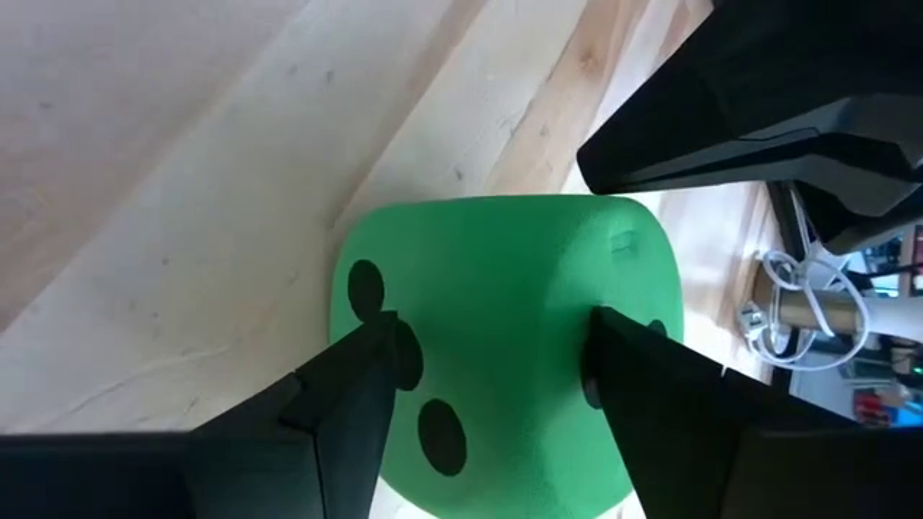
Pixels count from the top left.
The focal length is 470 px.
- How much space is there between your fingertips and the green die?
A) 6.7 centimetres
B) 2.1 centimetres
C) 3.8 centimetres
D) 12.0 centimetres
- B)
